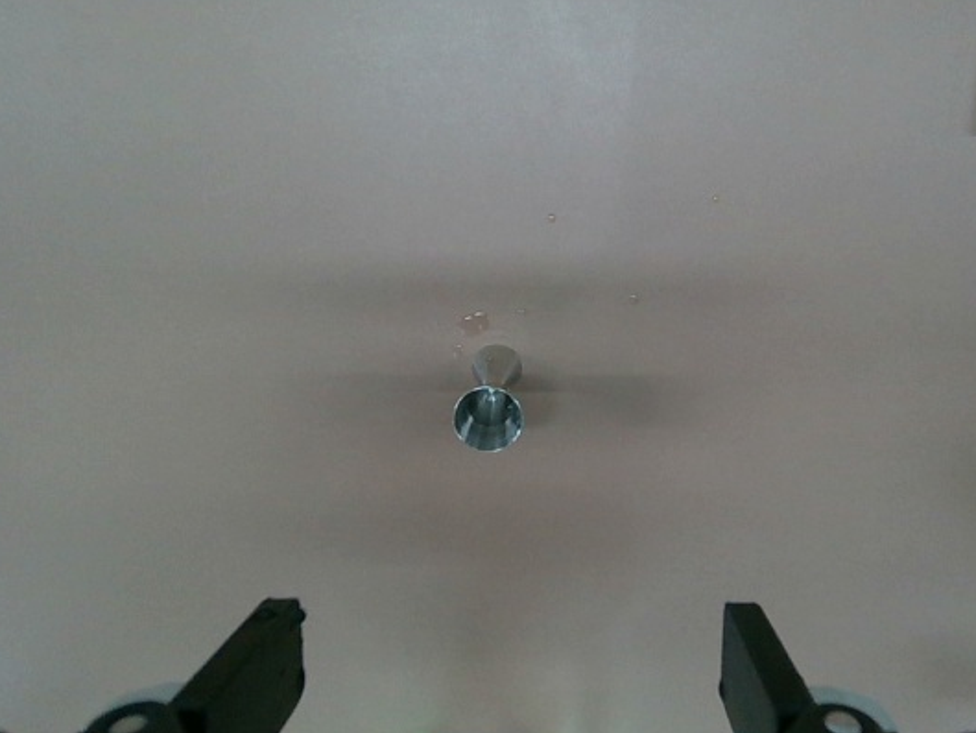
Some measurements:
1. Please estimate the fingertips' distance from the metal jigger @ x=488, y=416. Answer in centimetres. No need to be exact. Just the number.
36
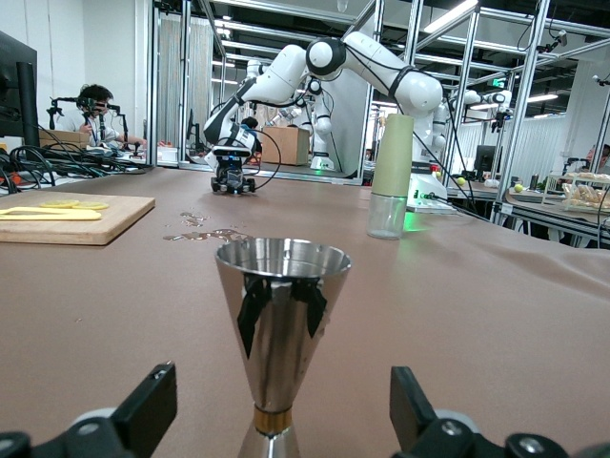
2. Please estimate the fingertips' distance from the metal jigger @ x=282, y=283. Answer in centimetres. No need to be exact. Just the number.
7
